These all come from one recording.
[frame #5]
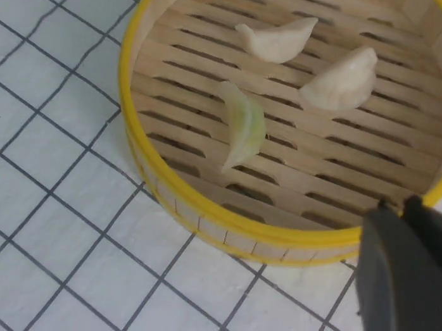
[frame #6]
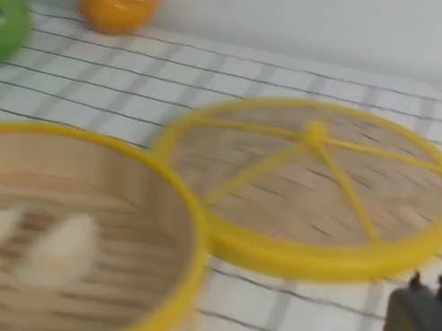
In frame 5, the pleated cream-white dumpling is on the right.
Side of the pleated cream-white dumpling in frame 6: left.
